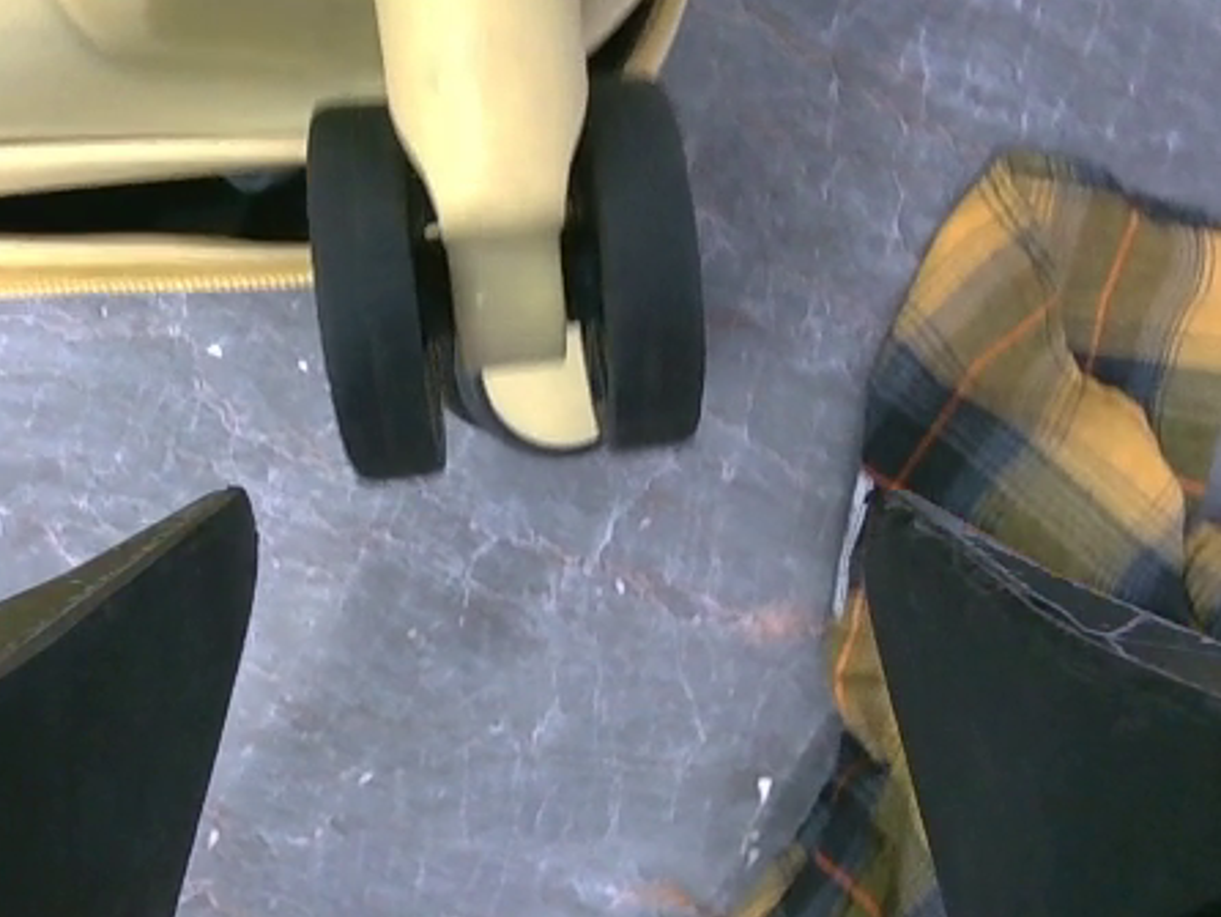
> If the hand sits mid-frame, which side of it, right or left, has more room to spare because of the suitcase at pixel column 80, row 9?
Right.
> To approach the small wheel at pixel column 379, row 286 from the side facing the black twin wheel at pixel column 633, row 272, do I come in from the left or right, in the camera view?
Right.
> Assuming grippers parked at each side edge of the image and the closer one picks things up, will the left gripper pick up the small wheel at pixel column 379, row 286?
Yes.
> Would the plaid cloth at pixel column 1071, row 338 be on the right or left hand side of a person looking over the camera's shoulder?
Right.
